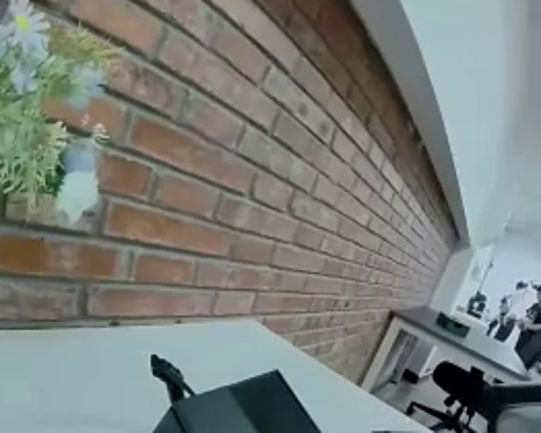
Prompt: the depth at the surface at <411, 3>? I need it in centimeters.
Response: Around 54.0 cm.

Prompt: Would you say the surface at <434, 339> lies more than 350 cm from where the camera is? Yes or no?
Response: No.

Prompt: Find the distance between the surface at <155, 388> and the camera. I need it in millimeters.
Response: Around 323 mm.

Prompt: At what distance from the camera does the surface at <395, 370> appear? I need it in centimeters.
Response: Around 231.7 cm.

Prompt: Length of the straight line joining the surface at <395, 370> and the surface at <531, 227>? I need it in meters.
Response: Around 3.137 m.

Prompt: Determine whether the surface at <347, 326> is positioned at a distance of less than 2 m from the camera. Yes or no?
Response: Yes.

